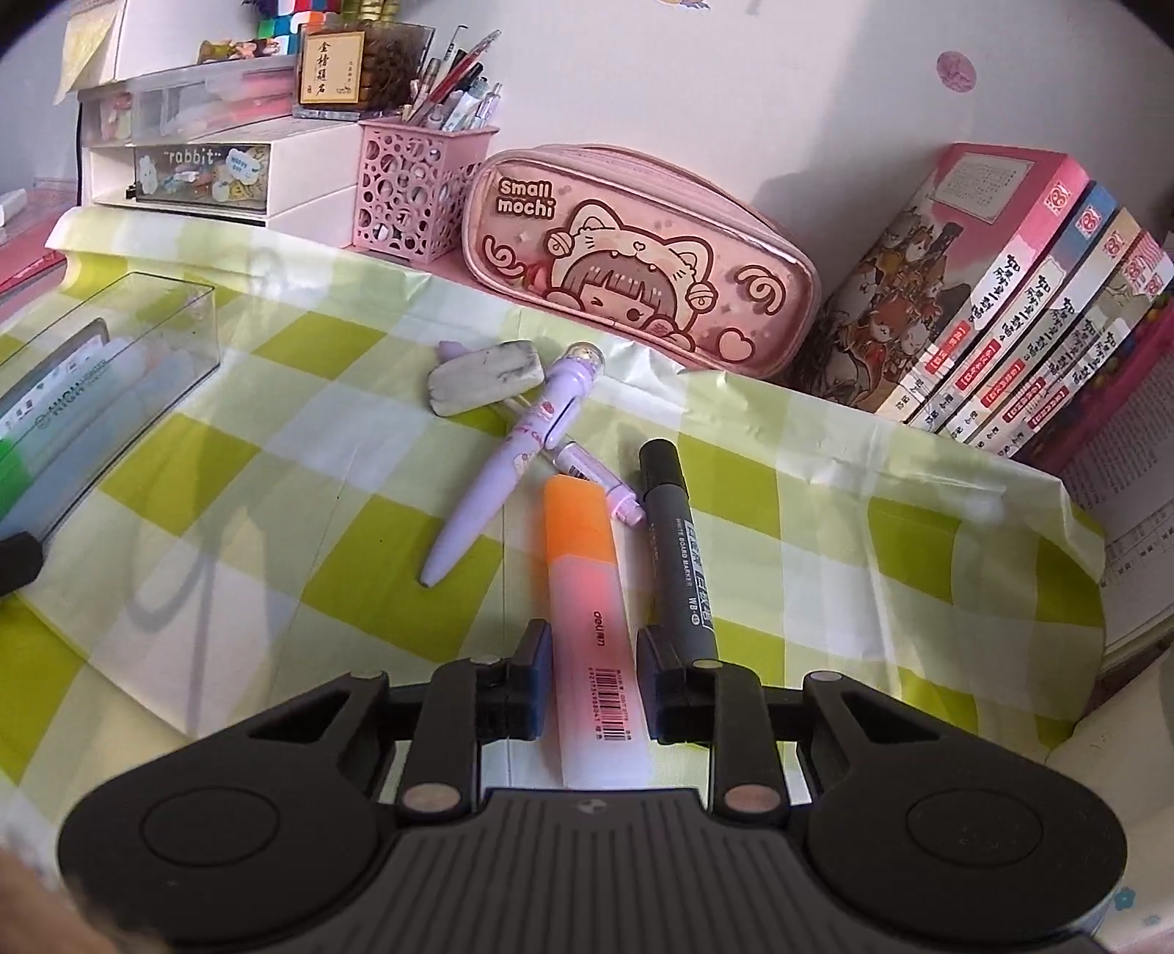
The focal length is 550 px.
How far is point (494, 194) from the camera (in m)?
0.280
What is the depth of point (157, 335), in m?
0.176
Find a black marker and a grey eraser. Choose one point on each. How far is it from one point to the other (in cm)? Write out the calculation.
Black marker: at (676, 536), depth ≈ 19.5 cm
Grey eraser: at (484, 377), depth ≈ 22.7 cm
Offset across the image ≈ 10.1 cm
Depth offset = 22.7 - 19.5 = 3.2 cm
Distance = sqrt(offset across the image^2 + depth offset^2) = sqrt(10.1^2 + 3.2^2) = 10.6 cm
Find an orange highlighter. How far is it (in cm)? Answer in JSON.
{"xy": [587, 580], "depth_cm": 17.1}
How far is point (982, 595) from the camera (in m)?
0.234
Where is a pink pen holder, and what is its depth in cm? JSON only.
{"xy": [411, 190], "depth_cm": 30.4}
